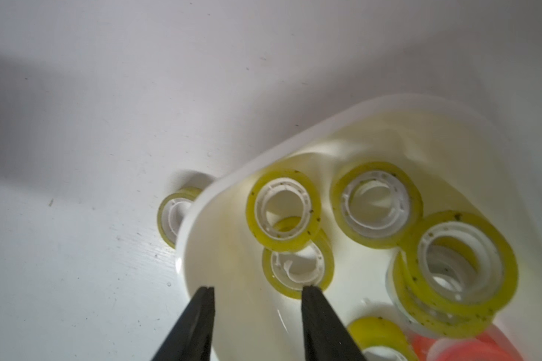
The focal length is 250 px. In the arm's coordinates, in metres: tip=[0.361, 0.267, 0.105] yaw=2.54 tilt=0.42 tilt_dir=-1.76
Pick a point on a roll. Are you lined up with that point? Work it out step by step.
Roll: at (176, 204)
Spot straight below the gripper: (272, 238)
Gap right in the image ≈ -0.075 m
Gap up in the image ≈ 0.009 m
Image right, in the arm's axes = (cos(yaw), sin(yaw)) = (cos(2.54), sin(2.54)) = (-0.824, 0.566)
Image up, in the arm's axes = (-sin(yaw), cos(yaw)) = (-0.566, -0.824)
Move = gap right × image right + gap up × image up = -0.075 × (-0.824, 0.566) + 0.009 × (-0.566, -0.824) = (0.057, -0.050) m
New position = tip + move = (0.361, 0.267) + (0.057, -0.050) = (0.418, 0.217) m
Distance to move = √(0.057² + (-0.050)²) = 0.076 m
Lined up (within 0.02 m)? 0.076 ≥ 0.02, so no
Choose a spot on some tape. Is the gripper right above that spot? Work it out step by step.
Tape: at (379, 234)
Spot straight below the gripper: (272, 238)
Gap right in the image ≈ 0.060 m
Gap up in the image ≈ 0.007 m
Image right, in the arm's axes = (cos(yaw), sin(yaw)) = (cos(2.54), sin(2.54)) = (-0.824, 0.566)
Image up, in the arm's axes = (-sin(yaw), cos(yaw)) = (-0.566, -0.824)
Move = gap right × image right + gap up × image up = 0.060 × (-0.824, 0.566) + 0.007 × (-0.566, -0.824) = (-0.053, 0.028) m
New position = tip + move = (0.361, 0.267) + (-0.053, 0.028) = (0.308, 0.295) m
Distance to move = √((-0.053)² + 0.028²) = 0.060 m
Lined up (within 0.02 m)? 0.060 ≥ 0.02, so no
